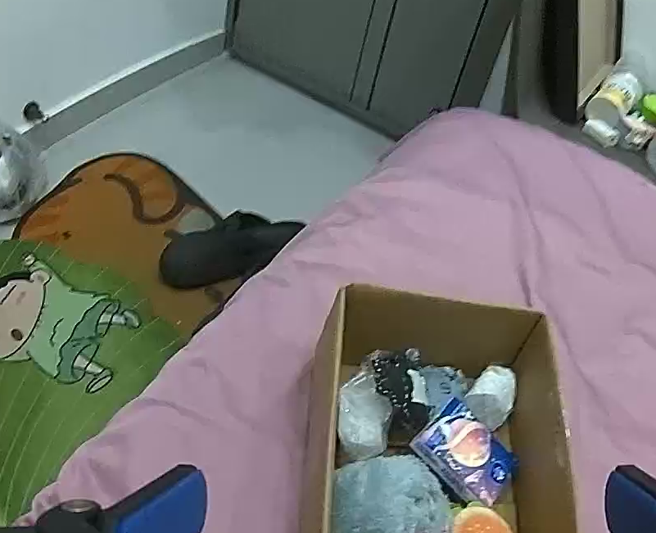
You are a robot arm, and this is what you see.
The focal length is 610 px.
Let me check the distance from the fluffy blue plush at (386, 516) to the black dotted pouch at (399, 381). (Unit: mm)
I get 108mm.

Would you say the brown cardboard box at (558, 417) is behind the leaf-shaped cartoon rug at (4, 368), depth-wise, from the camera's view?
Nope

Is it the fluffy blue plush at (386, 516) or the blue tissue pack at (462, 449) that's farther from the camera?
That's the blue tissue pack.

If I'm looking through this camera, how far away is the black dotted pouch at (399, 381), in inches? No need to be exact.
Roughly 16in.

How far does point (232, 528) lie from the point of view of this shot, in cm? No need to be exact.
That's 38cm.

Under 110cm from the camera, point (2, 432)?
Yep

